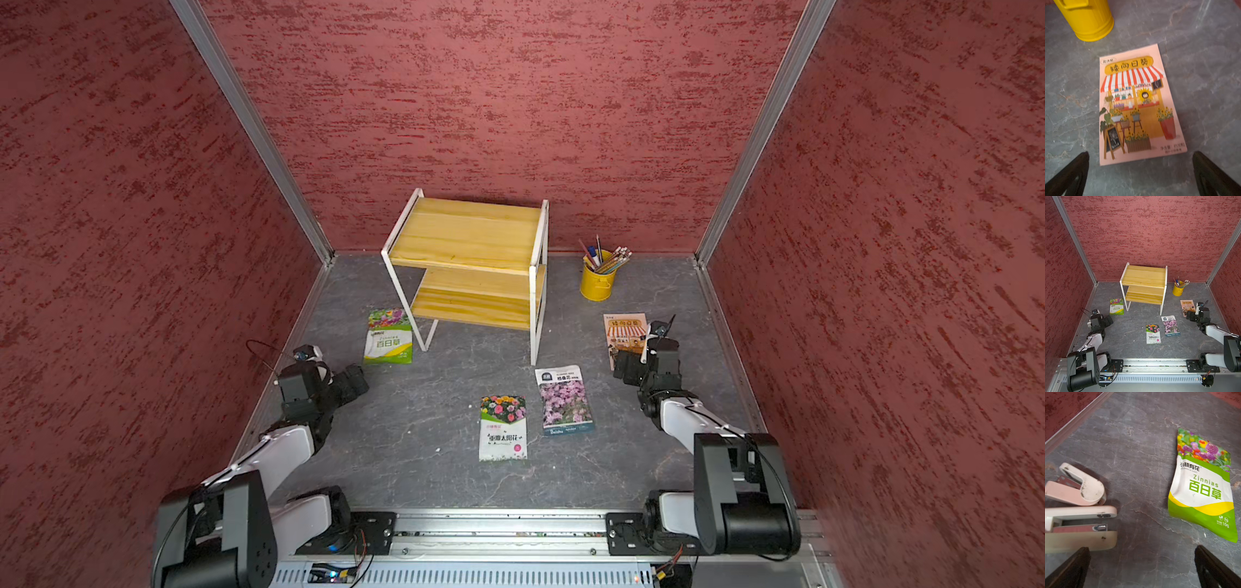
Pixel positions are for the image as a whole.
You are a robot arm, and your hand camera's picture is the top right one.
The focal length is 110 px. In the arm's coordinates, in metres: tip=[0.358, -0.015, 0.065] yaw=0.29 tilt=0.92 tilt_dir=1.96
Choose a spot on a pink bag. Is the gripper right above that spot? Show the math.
Pink bag: pixel (1136, 108)
Where the gripper would land: (1144, 157)
Error right in the image ≈ -0.011 m
Error up in the image ≈ 0.063 m
Image right, in the arm's axes = (cos(yaw), sin(yaw)) = (cos(0.29), sin(0.29)) = (0.958, 0.286)
Image up, in the arm's axes = (-sin(yaw), cos(yaw)) = (-0.286, 0.958)
Move = error right * image right + error up * image up = -0.011 * (0.958, 0.286) + 0.063 * (-0.286, 0.958) = (-0.029, 0.057) m
Goal = tip + move = (0.358, -0.015) + (-0.029, 0.057) = (0.329, 0.042) m
Distance to move = sqrt((-0.029)^2 + 0.057^2) = 0.064 m
Lined up (within 0.02 m)? 0.064 >= 0.02, so no
